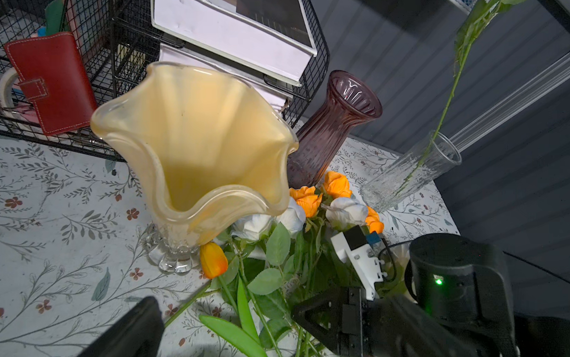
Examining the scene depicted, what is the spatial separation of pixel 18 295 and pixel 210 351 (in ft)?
0.705

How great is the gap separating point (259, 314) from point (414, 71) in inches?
24.76

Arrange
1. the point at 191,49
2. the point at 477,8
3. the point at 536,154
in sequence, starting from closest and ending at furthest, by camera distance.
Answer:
the point at 191,49 < the point at 477,8 < the point at 536,154

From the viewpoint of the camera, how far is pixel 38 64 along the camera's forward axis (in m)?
0.260

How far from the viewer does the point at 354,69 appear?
0.592 m

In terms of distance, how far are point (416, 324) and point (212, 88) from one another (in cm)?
21.0

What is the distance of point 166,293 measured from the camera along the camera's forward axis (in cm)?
29.4

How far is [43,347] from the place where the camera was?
0.222 meters

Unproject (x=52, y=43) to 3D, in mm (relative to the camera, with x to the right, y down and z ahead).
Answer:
(-278, -151, 259)

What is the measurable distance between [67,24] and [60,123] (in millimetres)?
138

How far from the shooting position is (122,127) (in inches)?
5.86

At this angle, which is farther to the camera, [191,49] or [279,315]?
[279,315]

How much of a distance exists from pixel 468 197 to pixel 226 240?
767 millimetres

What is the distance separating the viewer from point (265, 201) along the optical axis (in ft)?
0.528

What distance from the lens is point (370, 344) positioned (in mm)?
255

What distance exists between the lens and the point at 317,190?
0.507 metres

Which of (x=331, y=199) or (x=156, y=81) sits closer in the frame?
(x=156, y=81)

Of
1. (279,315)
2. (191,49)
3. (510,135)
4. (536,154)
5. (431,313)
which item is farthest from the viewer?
(510,135)

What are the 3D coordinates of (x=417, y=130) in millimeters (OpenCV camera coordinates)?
(417, -143, 762)

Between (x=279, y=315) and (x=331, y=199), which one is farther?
(x=331, y=199)

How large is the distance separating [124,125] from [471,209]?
35.25 inches

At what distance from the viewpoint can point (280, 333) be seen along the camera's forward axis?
332 millimetres

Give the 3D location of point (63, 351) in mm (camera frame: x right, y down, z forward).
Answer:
(-227, 165, 227)
